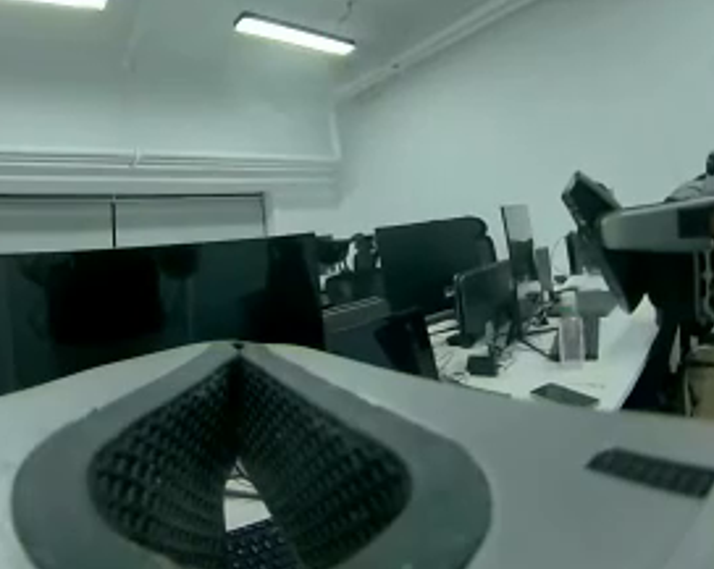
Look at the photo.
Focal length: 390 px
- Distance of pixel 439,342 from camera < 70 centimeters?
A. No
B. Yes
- A
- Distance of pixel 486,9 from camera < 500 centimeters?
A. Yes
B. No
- A
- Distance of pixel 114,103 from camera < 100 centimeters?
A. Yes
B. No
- B
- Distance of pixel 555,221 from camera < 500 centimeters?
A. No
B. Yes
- B
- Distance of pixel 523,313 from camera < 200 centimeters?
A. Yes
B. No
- A
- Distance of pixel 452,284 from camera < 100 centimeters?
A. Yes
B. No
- B
